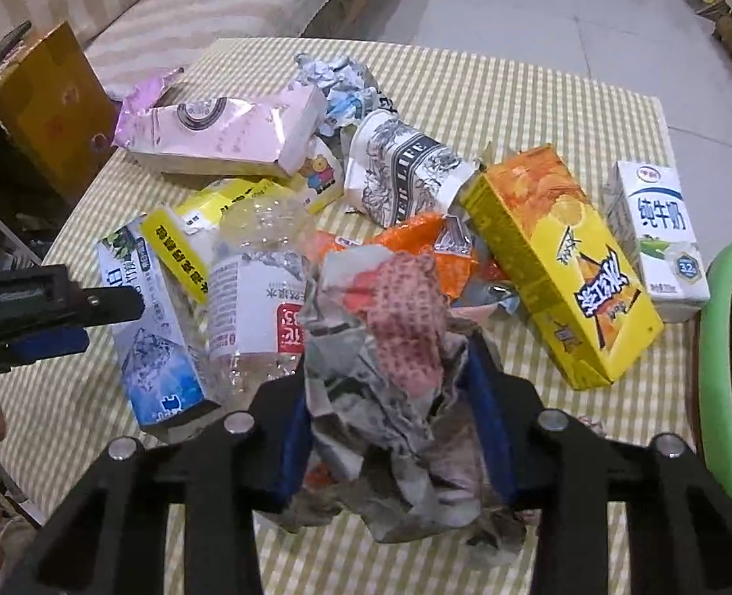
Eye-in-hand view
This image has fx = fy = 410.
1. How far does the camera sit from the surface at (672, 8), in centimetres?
118.5 cm
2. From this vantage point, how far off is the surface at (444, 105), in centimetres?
31.9 cm
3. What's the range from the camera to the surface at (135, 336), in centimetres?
22.0 cm
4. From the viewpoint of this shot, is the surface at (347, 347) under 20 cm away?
yes
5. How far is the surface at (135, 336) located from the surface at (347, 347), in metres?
0.182 m
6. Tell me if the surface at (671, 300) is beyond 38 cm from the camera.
no
